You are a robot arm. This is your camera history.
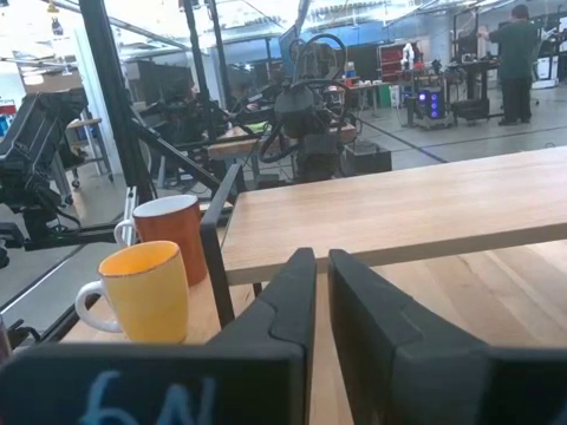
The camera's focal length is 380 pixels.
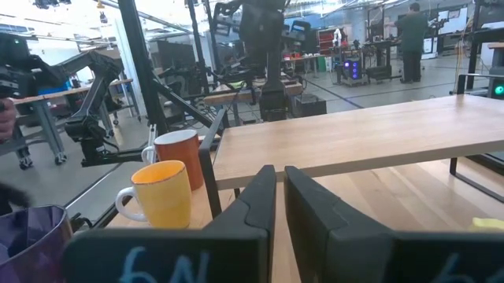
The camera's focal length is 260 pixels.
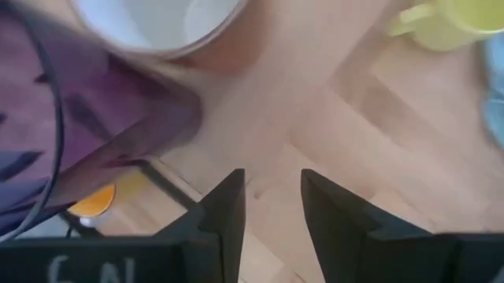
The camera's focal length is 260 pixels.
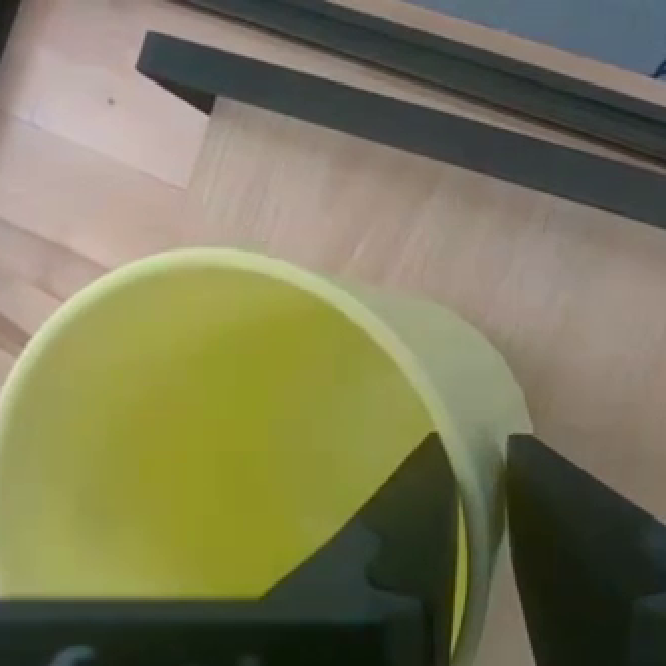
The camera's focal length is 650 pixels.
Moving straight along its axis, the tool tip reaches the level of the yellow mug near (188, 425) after 3.1cm.
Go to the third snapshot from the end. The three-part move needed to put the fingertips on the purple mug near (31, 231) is 20.9cm left, 10.1cm down and 8.8cm forward.
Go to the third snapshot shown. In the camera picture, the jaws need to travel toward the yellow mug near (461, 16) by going up.
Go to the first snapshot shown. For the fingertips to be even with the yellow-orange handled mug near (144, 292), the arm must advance 23.5cm.
